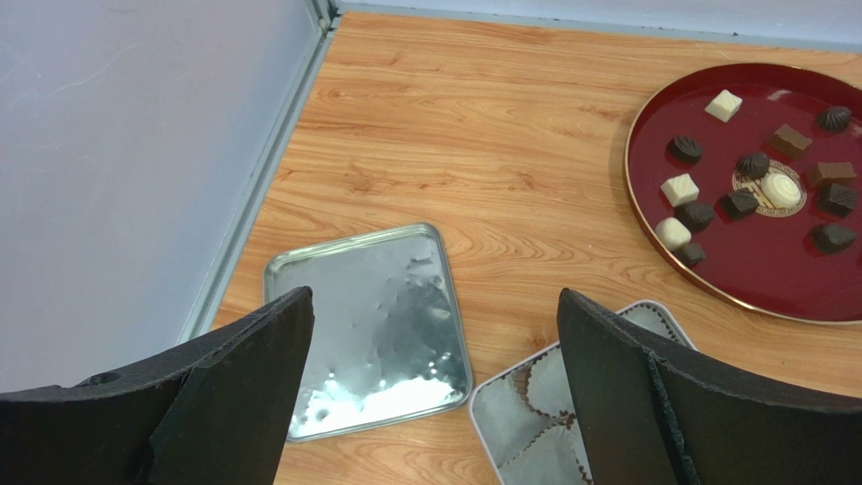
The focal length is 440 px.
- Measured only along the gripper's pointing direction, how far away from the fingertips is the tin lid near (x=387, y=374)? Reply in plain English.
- 0.087 meters along the approach axis.
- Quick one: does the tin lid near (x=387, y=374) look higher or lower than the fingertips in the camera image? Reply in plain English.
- The tin lid near (x=387, y=374) is lower in the camera image.
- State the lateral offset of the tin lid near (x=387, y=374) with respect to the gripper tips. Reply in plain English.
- For the tin lid near (x=387, y=374): 0.046 meters left.
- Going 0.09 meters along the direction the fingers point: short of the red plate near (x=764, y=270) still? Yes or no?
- yes
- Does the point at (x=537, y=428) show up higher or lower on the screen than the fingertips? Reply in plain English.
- In the photo, the point at (x=537, y=428) appears lower than the fingertips.
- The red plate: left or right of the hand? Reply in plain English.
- Going by the photo, right.
